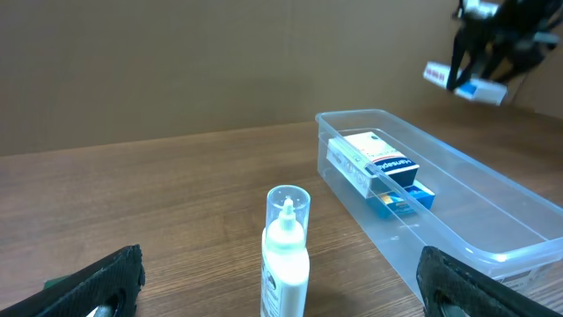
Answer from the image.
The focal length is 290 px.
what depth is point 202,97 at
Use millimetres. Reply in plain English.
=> Point 202,97 is at a depth of 572 mm.
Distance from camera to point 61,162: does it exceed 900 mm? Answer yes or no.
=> No
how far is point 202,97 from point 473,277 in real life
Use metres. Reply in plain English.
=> The direct distance between point 473,277 and point 202,97 works out to 0.56 m.
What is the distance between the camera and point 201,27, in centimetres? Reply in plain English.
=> The camera is separated from point 201,27 by 51 cm.
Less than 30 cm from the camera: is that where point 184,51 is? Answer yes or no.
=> No
